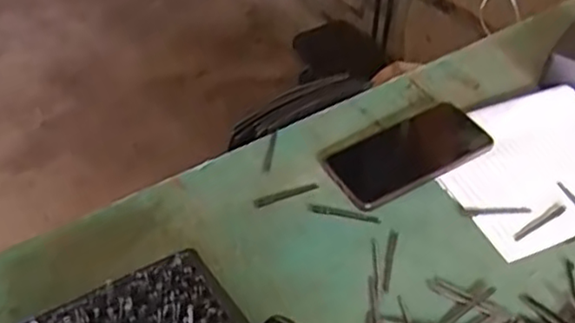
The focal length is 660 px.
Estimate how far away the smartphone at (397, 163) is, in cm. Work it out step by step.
Edges: (340, 188), (474, 122)
True size across the view ≈ 14.8 cm
Size in pixels = √((474 − 340)² + (188 − 122)²) = 149 px
Distance = focal length × true size / size in pixels = 660 × 14.8 / 149 = 65.6 cm
